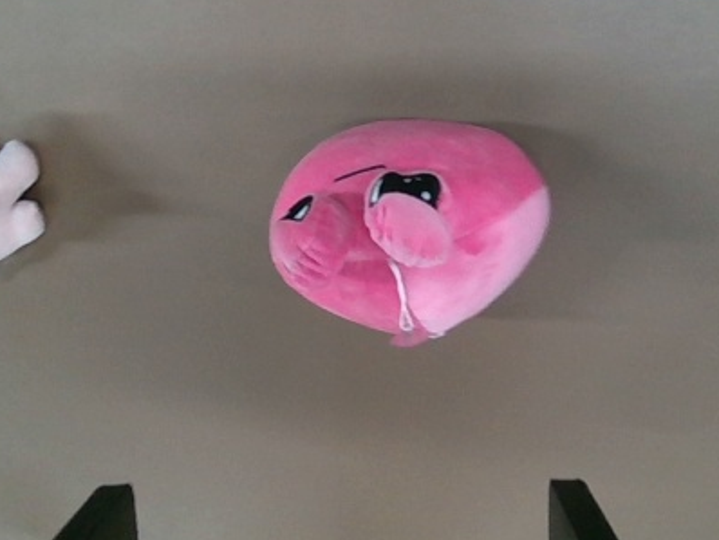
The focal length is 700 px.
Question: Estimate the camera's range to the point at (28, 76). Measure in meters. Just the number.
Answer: 0.617

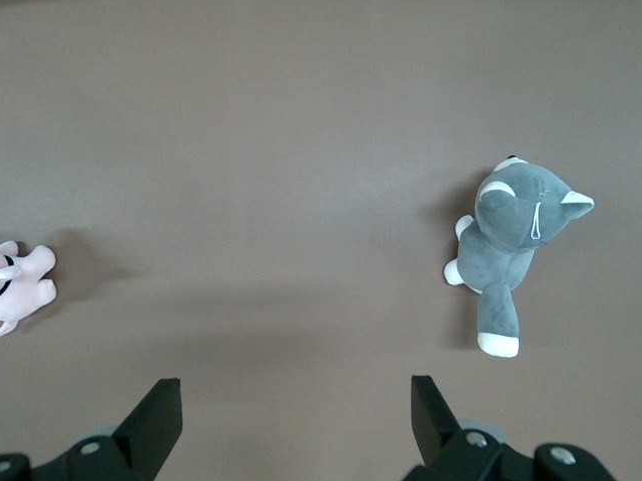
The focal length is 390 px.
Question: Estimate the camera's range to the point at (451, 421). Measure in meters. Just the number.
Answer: 0.115

